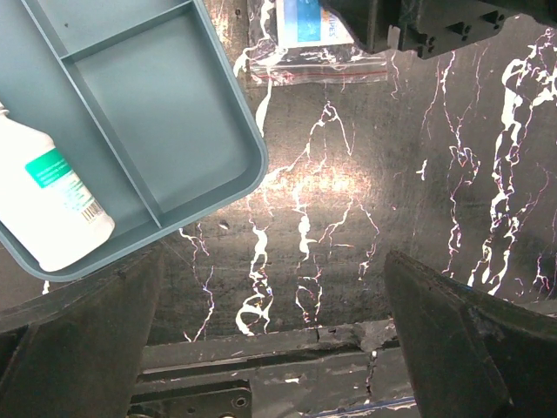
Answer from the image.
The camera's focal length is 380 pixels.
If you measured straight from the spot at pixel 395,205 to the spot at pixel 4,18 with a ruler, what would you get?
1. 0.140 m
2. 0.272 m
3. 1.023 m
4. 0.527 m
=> 2. 0.272 m
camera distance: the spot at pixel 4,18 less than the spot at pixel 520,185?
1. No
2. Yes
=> 2. Yes
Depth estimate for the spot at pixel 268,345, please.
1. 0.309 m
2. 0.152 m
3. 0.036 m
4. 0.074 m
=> 1. 0.309 m
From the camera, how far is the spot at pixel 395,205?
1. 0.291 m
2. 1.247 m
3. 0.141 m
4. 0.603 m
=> 1. 0.291 m
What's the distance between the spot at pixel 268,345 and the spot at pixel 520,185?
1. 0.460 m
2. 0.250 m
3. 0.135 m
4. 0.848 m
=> 2. 0.250 m
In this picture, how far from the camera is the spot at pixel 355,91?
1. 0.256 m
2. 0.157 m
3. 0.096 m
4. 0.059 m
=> 1. 0.256 m
